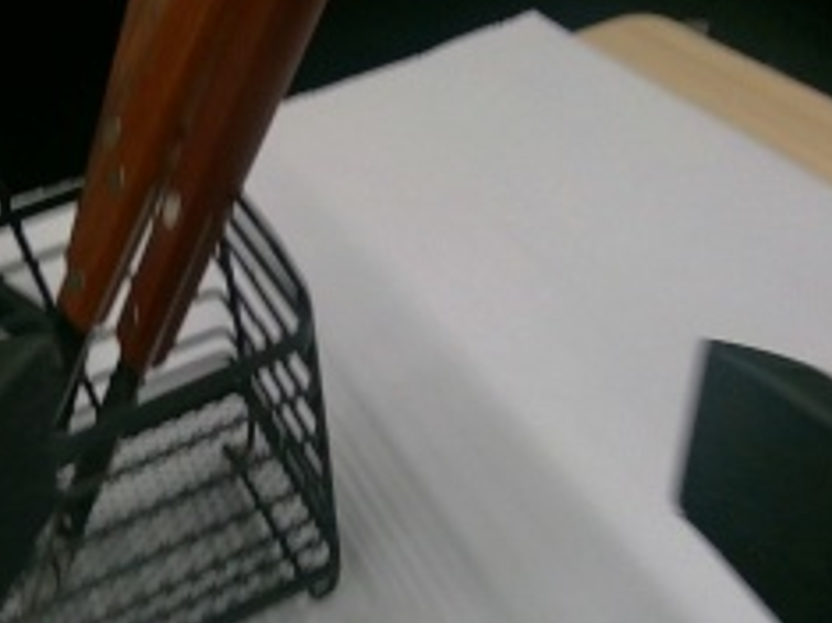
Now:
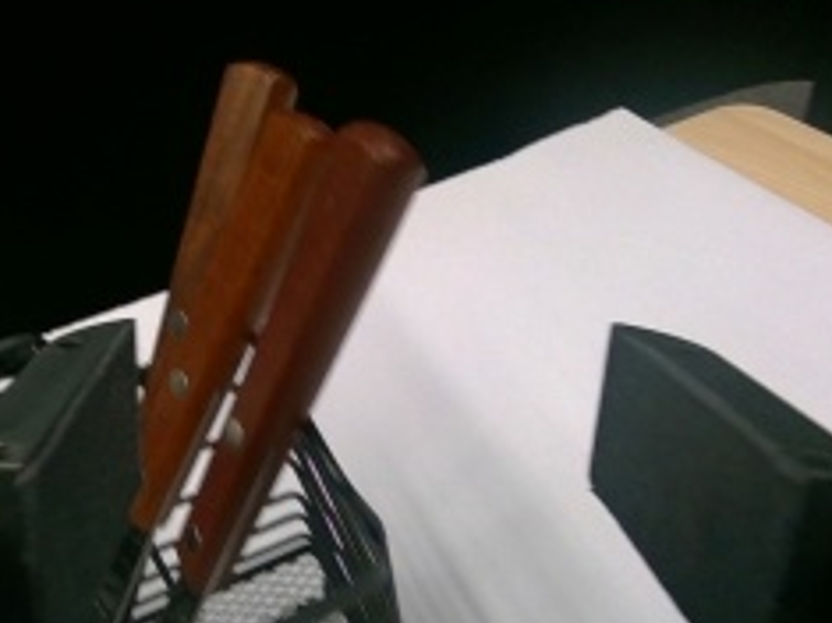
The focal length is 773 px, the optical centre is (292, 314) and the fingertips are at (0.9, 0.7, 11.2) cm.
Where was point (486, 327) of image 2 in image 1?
[406, 206]
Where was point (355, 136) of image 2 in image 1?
out of view
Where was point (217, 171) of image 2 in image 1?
out of view
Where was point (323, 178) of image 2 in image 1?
out of view
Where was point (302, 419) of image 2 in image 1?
[235, 190]
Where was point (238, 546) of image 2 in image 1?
[172, 332]
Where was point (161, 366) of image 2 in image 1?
[97, 175]
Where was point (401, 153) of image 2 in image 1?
out of view
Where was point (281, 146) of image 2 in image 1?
out of view
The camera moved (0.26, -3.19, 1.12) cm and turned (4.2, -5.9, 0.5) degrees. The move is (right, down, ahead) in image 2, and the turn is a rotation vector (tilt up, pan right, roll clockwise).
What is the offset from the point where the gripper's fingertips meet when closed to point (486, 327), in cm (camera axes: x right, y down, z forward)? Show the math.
Match in image 1: (406, 206)
Lens distortion: small
Without the rotation = (406, 206) rotated by (-4.2, 5.9, -0.5) degrees = (487, 260)
Parallax in y = 260 - 327 = -67 px
Pixels from centre = 260 - 314 = -54 px
Depth = (focal length * move down - pixels from centre * move ahead) / parallax = (773 * (-3.19) - (-54) * 1.12) / (-67) = (-2465.87 - (-60.48)) / (-67) = -2405.39 / (-67) = 35.9 cm
Right of the camera = (x - centre x) * depth / focal length = (486 - 292) * 35.9 / 773 = 9.0 cm
Down from the camera = (y - centre y) * depth / focal length = (327 - 314) * 35.9 / 773 = 0.6 cm
From the fingertips = (right, down, depth) - fingertips = (9.0, 0.6, 35.9) - (0.9, 0.7, 11.2) = (8.1, -0.1, 24.7) cm
Between the fingers? no
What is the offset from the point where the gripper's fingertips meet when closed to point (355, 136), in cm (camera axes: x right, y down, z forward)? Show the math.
Match in image 1: out of view, so can't triangulate
Depth: about 12.3 cm
Right of the camera = (x - centre x) * depth / focal length = (355 - 292) * 12.3 / 773 = 1.0 cm
Down from the camera = (y - centre y) * depth / focal length = (136 - 314) * 12.3 / 773 = -2.8 cm
From the fingertips = (right, down, depth) - fingertips = (1.0, -2.8, 12.3) - (0.9, 0.7, 11.2) = (0.1, -3.5, 1.1) cm
Between the fingers? no
